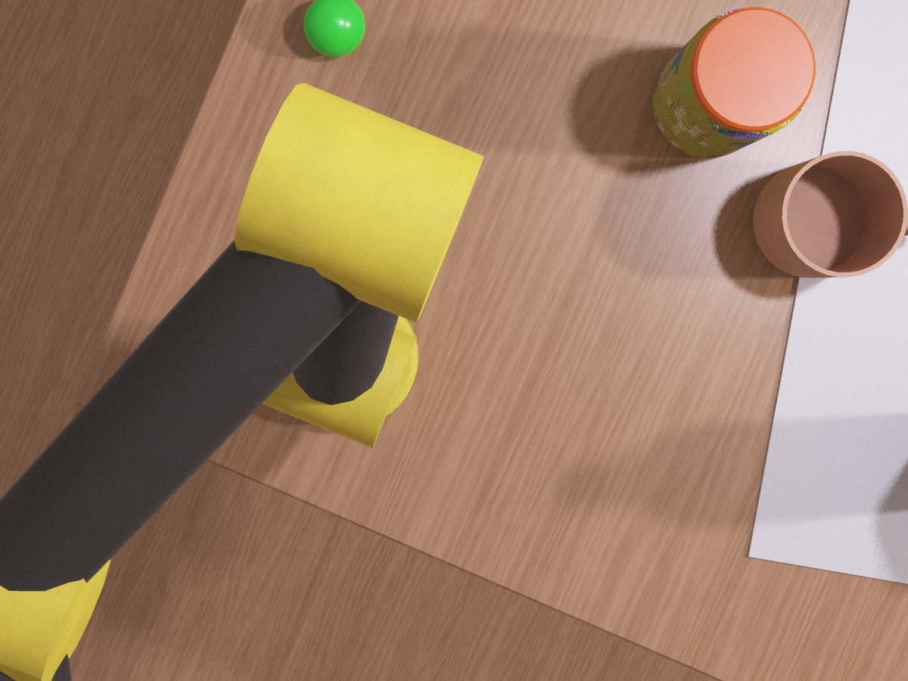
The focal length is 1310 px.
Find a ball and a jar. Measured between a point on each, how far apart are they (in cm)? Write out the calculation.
Ball: pixel (334, 26), depth ≈ 89.2 cm
Jar: pixel (735, 82), depth ≈ 78.9 cm
Gap in the image plane ≈ 25.8 cm
Depth gap = 89.2 - 78.9 = 10.3 cm
Straight-line distance = sqrt(gap in the image plane^2 + depth gap^2) = sqrt(25.8^2 + 10.3^2) = 27.8 cm
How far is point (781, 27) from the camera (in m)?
0.788
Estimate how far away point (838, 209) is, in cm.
93.3
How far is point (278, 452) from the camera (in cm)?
94.7
